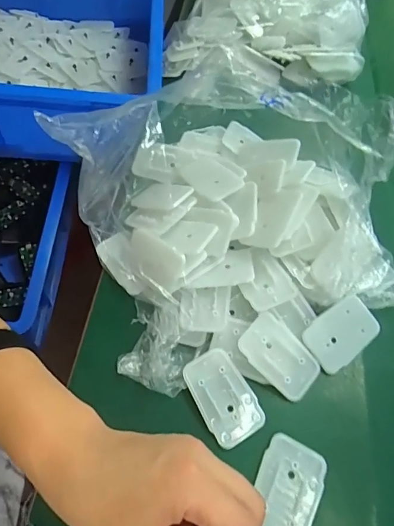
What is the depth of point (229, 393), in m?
0.327
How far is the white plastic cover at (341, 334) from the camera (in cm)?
35.2
